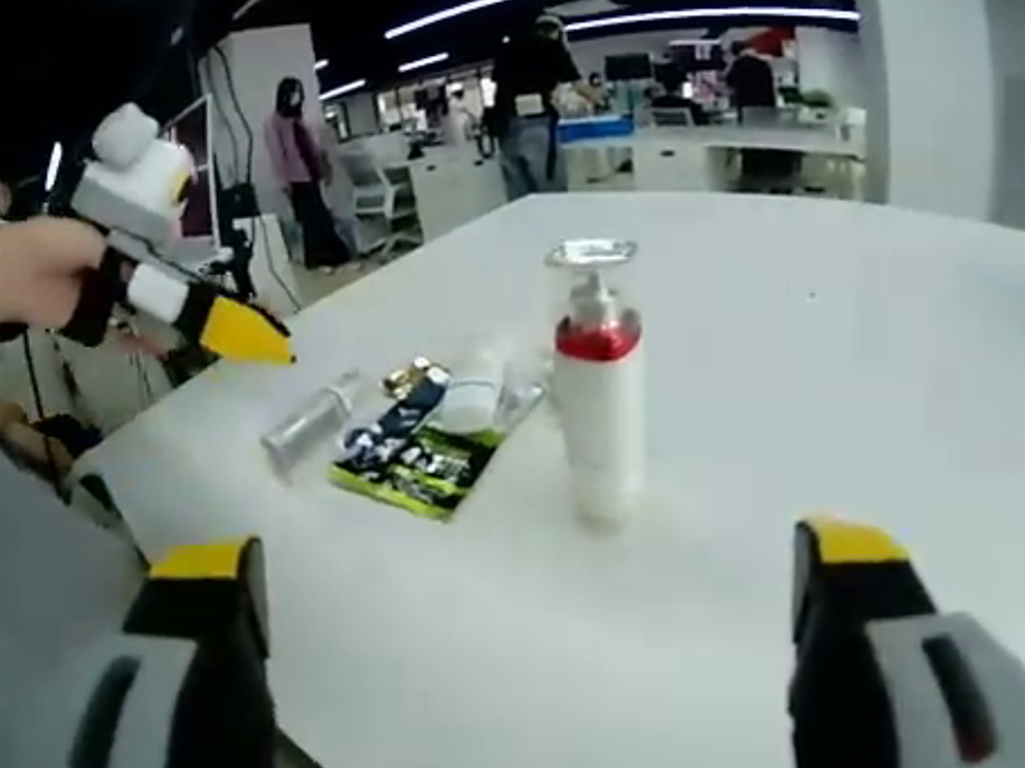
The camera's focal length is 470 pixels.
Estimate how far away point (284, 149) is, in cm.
299.8
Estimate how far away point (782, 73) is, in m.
4.514
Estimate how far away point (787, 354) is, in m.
0.397
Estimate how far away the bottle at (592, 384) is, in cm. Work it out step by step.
True size ≈ 4.5 cm
Edges: (552, 386), (642, 383)
Size in the image = √((642 - 552)² + (386 - 383)²) = 90 px
Depth = focal length · true size / size in the image = 470 · 4.5 / 90 = 23.5 cm
